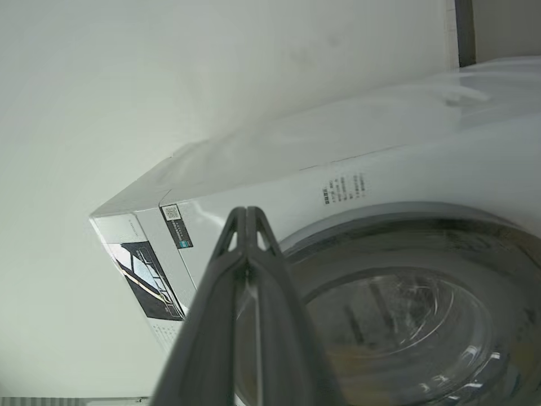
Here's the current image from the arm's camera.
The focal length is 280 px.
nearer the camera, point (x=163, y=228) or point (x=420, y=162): Point (x=420, y=162).
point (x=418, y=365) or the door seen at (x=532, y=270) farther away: Point (x=418, y=365).
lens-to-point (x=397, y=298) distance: 18 in.
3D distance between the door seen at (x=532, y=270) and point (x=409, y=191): 7 in.
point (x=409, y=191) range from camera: 13 in.
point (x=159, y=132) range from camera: 33 in.
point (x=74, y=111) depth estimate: 32 in.
